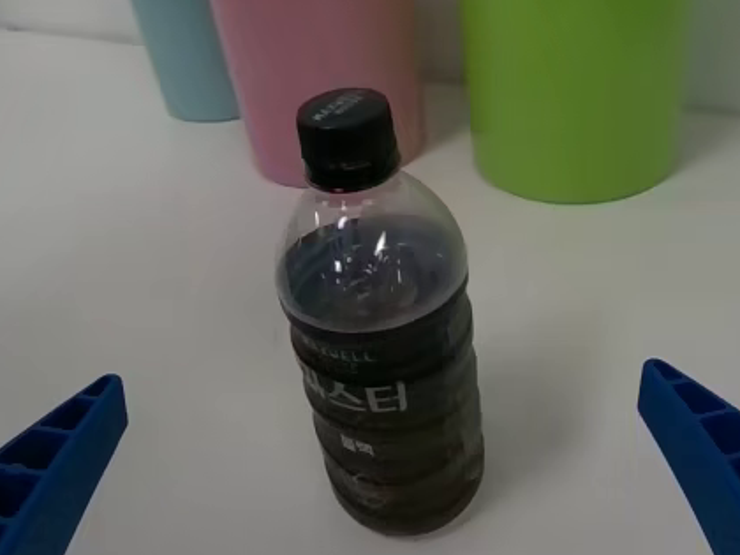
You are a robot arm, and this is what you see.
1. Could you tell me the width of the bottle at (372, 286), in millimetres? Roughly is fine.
63
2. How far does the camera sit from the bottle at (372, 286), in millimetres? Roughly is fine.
220
